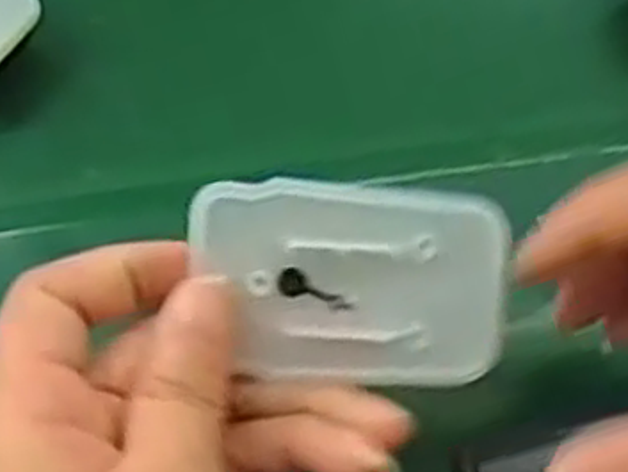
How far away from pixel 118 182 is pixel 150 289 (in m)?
0.104

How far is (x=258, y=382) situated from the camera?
10.57 inches

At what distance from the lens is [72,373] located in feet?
0.820

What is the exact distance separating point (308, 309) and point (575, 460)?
0.069 m

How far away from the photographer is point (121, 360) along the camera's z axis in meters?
0.264

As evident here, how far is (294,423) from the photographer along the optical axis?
26.8cm

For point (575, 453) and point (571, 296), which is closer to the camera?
point (575, 453)

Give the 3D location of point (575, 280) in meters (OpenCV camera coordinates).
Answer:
(0.061, 0.010, 0.277)

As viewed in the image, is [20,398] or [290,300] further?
[290,300]

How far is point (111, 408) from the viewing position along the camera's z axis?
0.256 meters

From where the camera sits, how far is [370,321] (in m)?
0.267

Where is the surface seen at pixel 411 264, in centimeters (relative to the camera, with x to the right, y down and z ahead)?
(2.2, 0.6, 26.5)

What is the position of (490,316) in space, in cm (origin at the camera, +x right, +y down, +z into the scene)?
(3.9, 1.8, 26.6)

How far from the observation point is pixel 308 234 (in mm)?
263

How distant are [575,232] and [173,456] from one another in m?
0.096

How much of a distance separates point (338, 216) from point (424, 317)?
30mm

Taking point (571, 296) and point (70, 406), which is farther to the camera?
point (571, 296)

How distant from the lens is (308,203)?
0.861 ft

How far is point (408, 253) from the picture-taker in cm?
26.3

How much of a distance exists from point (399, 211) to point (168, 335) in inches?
2.24

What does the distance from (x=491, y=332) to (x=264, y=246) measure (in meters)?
0.054
